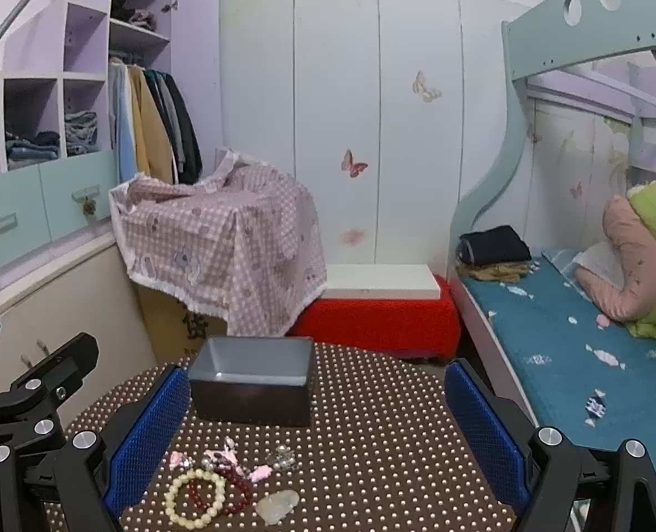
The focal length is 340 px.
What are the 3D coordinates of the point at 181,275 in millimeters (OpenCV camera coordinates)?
(-444, 25, 973)

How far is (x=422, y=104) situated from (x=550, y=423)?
1387 millimetres

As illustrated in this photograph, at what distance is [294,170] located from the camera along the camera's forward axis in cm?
159.8

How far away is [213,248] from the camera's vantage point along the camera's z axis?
915mm

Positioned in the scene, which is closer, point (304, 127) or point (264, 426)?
point (264, 426)

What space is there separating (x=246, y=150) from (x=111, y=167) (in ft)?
2.298

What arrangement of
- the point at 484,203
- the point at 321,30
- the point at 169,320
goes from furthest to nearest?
the point at 484,203 → the point at 321,30 → the point at 169,320

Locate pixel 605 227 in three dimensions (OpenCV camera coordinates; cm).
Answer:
(129.7, -19.4, 119.5)

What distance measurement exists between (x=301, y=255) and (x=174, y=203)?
1.810 feet

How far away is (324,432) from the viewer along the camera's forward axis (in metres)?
0.360

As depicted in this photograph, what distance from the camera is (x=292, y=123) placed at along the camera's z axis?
1.515 meters

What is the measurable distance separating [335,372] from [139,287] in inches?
35.28

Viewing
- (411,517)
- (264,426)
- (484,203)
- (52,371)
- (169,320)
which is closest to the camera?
(52,371)

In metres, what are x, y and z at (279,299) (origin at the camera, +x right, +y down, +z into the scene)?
(-0.163, 0.114, 1.136)

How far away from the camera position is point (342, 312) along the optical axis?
4.700ft

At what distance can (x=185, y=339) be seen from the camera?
3.660 ft

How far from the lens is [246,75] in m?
1.436

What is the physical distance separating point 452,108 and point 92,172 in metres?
1.526

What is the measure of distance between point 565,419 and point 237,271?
956 mm

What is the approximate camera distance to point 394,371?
461 millimetres

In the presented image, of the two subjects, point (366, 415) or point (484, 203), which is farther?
point (484, 203)

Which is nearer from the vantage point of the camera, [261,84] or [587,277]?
[587,277]

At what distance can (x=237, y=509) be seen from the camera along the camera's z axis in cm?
25.6
